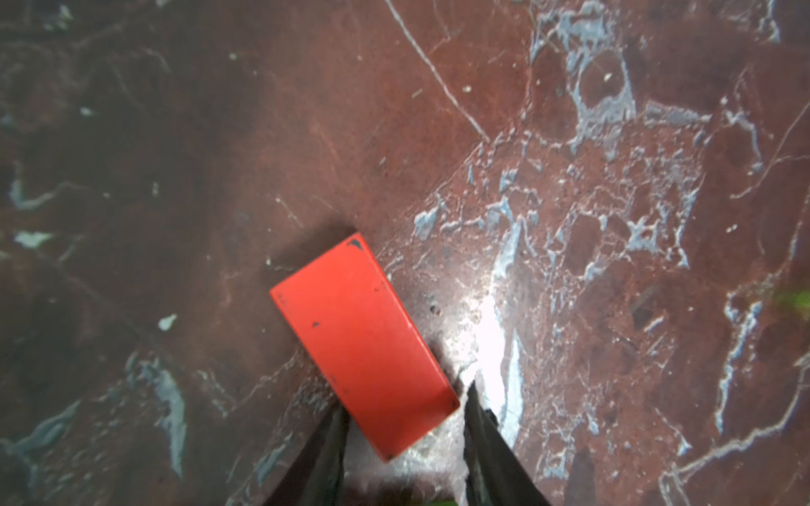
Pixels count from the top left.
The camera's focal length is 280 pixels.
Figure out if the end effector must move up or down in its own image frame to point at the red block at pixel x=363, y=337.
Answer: Up.
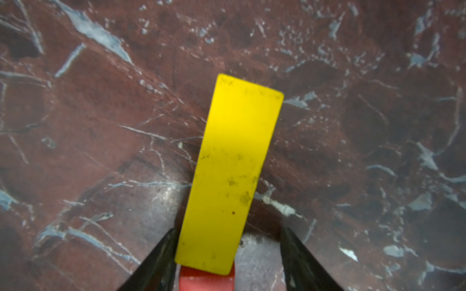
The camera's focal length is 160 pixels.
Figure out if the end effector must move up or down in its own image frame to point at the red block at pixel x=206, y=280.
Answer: Down.
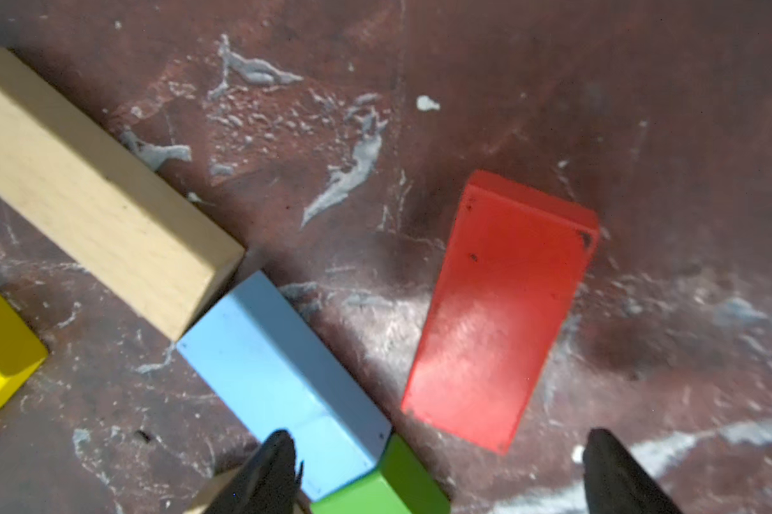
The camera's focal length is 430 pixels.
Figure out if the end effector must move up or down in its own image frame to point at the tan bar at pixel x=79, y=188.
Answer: Up.
